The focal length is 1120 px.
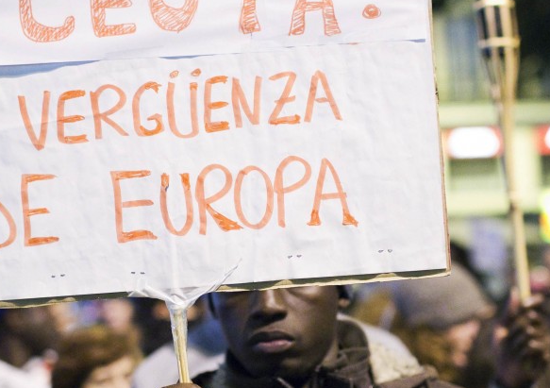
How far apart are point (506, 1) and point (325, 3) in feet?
3.12

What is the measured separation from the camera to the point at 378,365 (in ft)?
7.96

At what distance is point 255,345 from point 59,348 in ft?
7.92

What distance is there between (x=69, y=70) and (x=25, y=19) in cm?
14

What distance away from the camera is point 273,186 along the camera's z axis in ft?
7.22

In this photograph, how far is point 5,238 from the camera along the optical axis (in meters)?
2.22

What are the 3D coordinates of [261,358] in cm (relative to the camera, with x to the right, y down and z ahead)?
(-3, 34, 233)

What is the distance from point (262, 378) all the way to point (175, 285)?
1.02ft

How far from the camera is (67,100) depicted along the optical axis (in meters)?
2.26

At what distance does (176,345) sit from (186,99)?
1.60 ft

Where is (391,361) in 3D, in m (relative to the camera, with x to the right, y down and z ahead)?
(0.26, 0.37, 2.46)

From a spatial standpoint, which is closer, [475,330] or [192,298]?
[192,298]

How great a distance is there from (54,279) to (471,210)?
1232 inches

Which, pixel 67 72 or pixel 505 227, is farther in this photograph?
pixel 505 227

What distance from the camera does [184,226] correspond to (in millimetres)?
2193

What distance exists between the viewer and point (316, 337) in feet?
7.79

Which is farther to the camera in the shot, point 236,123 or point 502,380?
point 502,380

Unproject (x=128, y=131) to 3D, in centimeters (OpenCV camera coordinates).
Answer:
(-29, -12, 224)

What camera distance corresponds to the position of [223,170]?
7.26 ft

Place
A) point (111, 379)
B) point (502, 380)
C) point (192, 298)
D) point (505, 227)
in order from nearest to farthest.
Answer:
point (192, 298), point (502, 380), point (111, 379), point (505, 227)

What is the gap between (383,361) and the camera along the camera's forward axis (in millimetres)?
2450

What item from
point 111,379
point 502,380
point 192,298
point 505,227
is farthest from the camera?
point 505,227

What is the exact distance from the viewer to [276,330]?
91.8 inches
